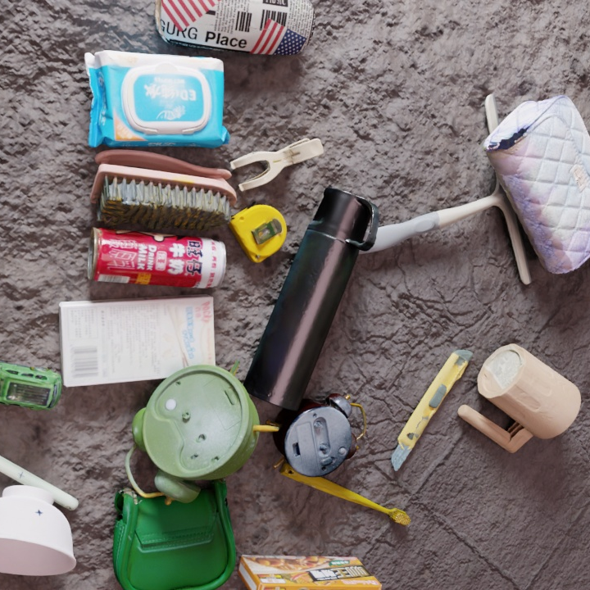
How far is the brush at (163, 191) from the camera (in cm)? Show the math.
Opposite edges: (92, 185), (236, 201)
True size across the line of sight ≈ 14.7 cm
Apparent size = sqrt((236 - 92)^2 + (201 - 185)^2) = 145 px
Focal length ≈ 750 px
Distance = focal length * true size / apparent size = 750 * 14.7 / 145 = 76.0 cm
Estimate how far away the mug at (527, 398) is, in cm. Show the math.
Opposite edges: (482, 364), (569, 426)
True size across the line of sight ≈ 13.7 cm
Apparent size = sqrt((569 - 482)^2 + (426 - 364)^2) = 107 px
Distance = focal length * true size / apparent size = 750 * 13.7 / 107 = 96.0 cm
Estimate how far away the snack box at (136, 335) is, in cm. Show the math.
Opposite edges: (60, 344), (214, 338)
True size across the line of sight ≈ 16.1 cm
Apparent size = sqrt((214 - 60)^2 + (344 - 338)^2) = 154 px
Distance = focal length * true size / apparent size = 750 * 16.1 / 154 = 78.4 cm
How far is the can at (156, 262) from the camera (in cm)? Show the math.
Opposite edges: (90, 254), (226, 266)
True size across the line of sight ≈ 14.0 cm
Apparent size = sqrt((226 - 90)^2 + (266 - 254)^2) = 137 px
Distance = focal length * true size / apparent size = 750 * 14.0 / 137 = 76.6 cm
